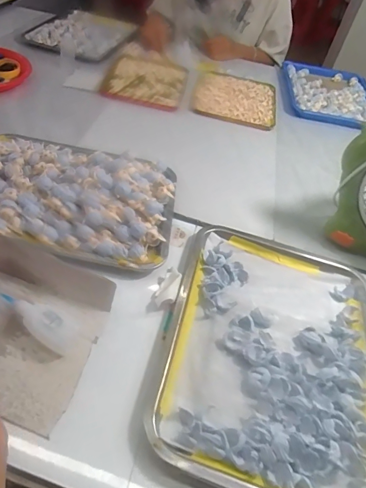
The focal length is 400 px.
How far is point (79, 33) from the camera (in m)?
1.22
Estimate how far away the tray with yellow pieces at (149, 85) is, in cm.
107.8
